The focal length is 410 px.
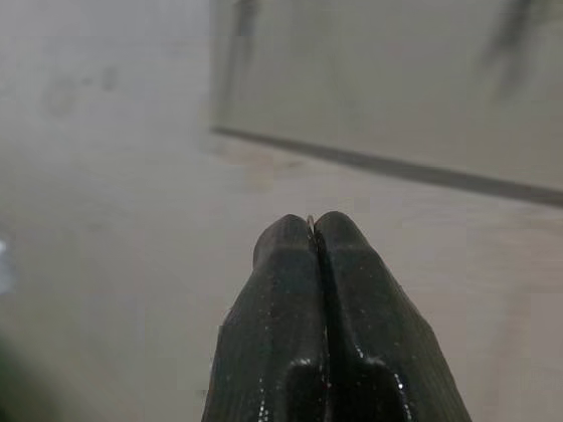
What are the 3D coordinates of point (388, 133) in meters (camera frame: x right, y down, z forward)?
(0.072, -0.052, 0.274)

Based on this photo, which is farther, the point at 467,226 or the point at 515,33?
the point at 467,226

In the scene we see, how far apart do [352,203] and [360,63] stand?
0.099 metres

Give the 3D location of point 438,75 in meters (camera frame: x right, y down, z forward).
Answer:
(0.095, -0.082, 0.246)

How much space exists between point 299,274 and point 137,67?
0.385 m

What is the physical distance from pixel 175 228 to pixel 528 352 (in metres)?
0.325

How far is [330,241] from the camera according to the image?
81 millimetres

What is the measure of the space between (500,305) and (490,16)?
17.7 cm

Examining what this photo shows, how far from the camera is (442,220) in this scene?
0.893 ft

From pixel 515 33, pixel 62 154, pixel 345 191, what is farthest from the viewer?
pixel 62 154

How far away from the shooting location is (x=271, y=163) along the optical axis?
0.336 m

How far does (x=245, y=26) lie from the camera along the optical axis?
1.019ft

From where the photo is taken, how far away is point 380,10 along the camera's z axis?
254 mm

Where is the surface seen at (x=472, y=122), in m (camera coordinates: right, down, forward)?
(0.114, -0.053, 0.244)

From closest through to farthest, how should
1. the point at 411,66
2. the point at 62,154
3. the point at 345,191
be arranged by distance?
the point at 411,66, the point at 345,191, the point at 62,154

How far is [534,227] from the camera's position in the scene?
244 mm

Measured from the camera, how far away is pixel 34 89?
0.504 metres

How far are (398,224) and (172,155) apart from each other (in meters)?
0.230

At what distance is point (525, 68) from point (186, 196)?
0.981 feet

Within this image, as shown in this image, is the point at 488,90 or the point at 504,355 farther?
the point at 504,355

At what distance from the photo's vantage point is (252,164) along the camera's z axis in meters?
0.347

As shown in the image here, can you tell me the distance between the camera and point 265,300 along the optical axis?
65 mm

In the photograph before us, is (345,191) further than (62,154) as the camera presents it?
No
